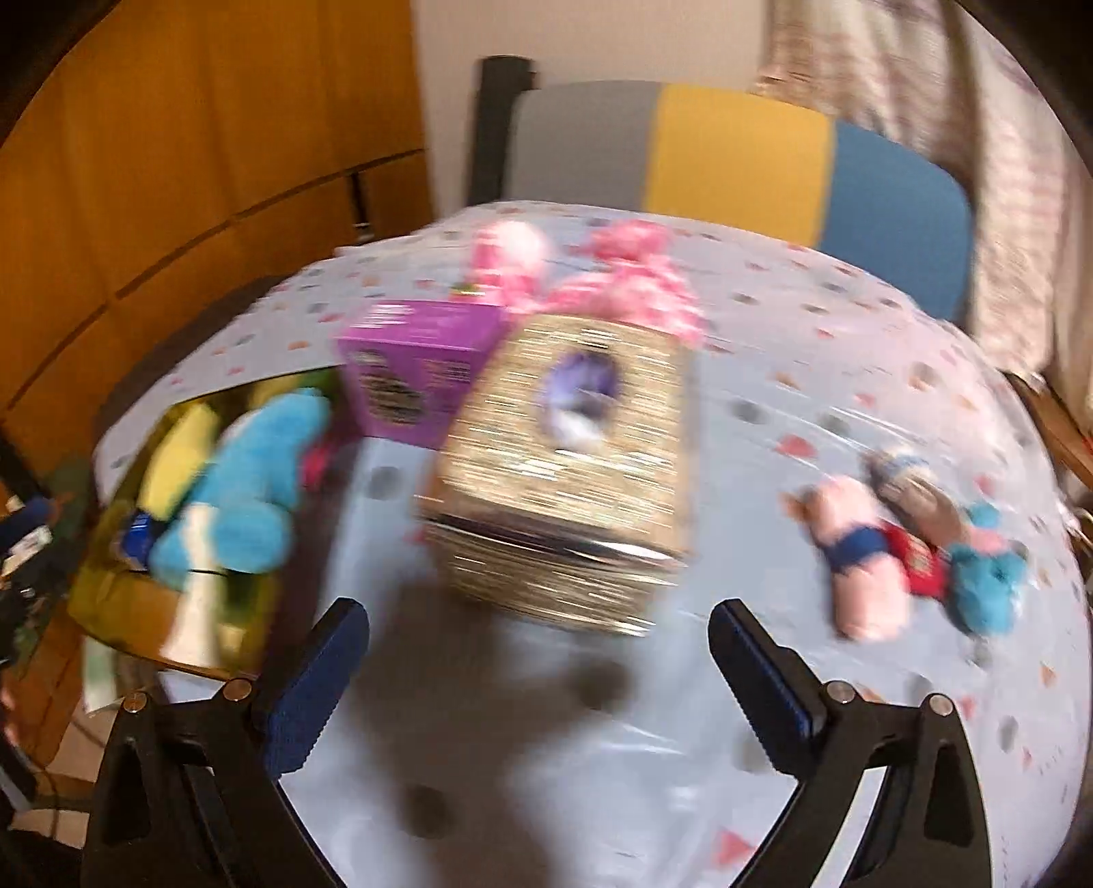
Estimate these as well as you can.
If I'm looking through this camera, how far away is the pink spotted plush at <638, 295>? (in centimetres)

24.1 cm.

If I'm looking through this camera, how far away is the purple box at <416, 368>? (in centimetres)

25.9 cm.

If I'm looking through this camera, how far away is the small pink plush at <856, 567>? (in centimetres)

21.3 cm.

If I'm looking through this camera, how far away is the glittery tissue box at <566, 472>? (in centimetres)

17.1 cm.

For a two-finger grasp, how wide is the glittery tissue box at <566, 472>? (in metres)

0.113 m.

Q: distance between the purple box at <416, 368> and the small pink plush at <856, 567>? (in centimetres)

32.0 cm.

